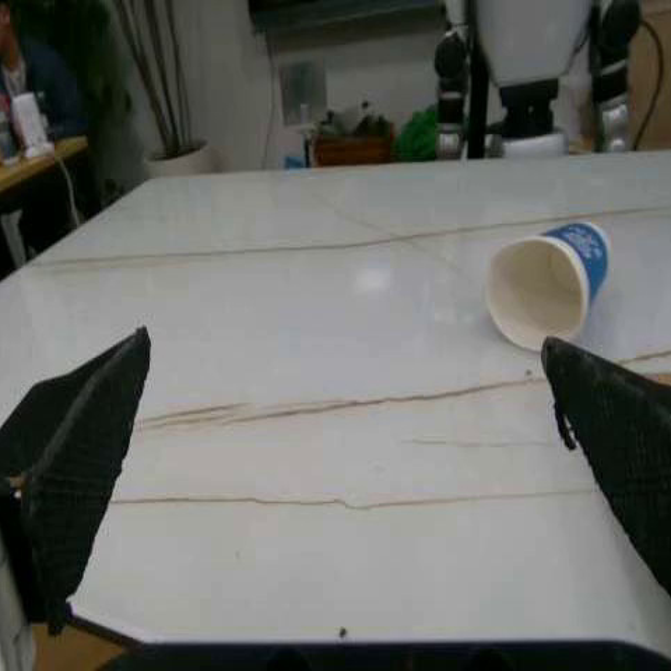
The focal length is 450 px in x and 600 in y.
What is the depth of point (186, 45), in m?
2.48
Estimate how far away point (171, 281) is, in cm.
63.0
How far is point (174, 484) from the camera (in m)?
0.36
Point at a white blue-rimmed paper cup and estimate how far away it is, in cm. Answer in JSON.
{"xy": [547, 278], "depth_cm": 40.1}
